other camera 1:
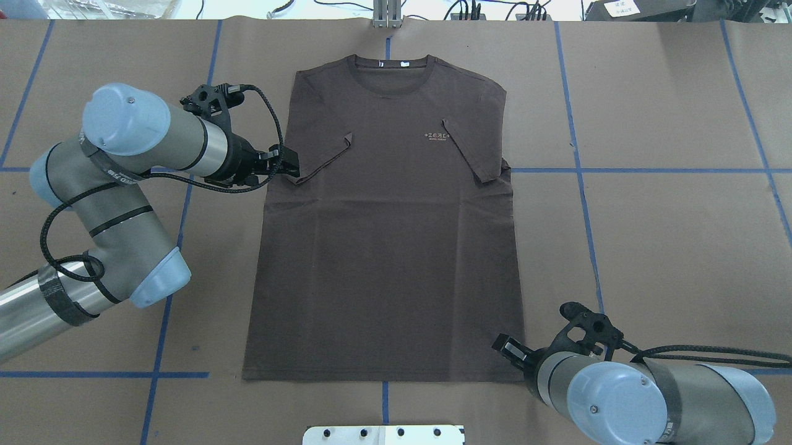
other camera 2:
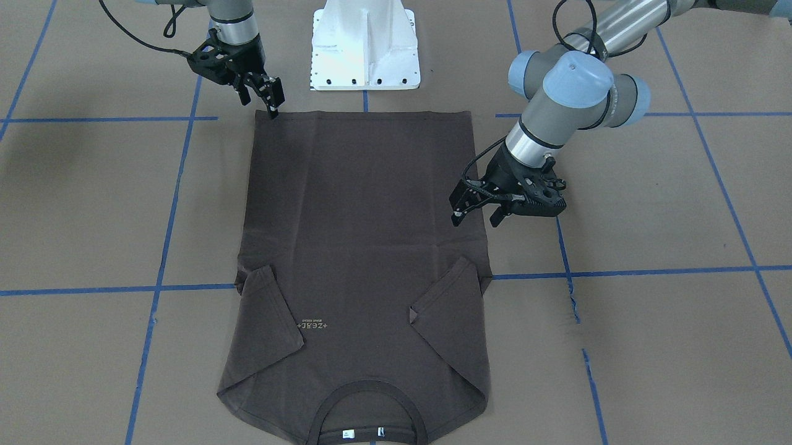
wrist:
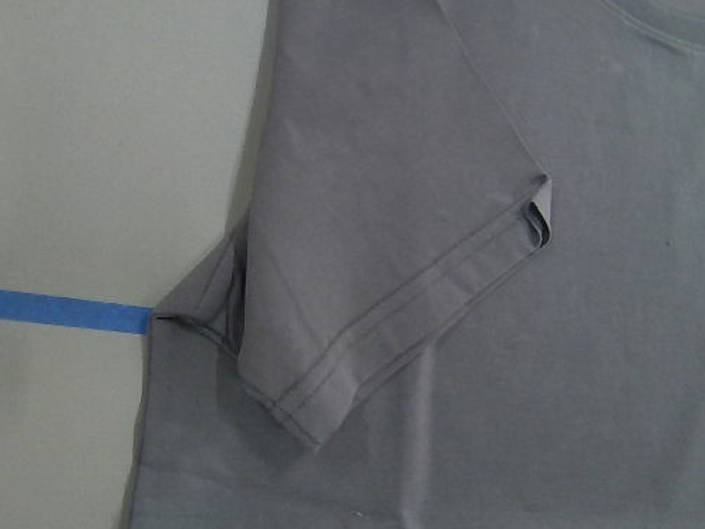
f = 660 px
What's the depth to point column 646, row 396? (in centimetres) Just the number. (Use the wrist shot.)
31.6
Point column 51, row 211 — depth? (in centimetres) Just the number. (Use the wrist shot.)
23.8
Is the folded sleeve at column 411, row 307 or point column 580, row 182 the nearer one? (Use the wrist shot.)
folded sleeve at column 411, row 307
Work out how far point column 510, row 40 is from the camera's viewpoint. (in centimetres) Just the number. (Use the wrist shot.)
32.4
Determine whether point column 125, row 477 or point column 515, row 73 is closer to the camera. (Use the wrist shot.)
point column 125, row 477
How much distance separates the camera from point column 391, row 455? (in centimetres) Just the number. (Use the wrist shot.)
26.8
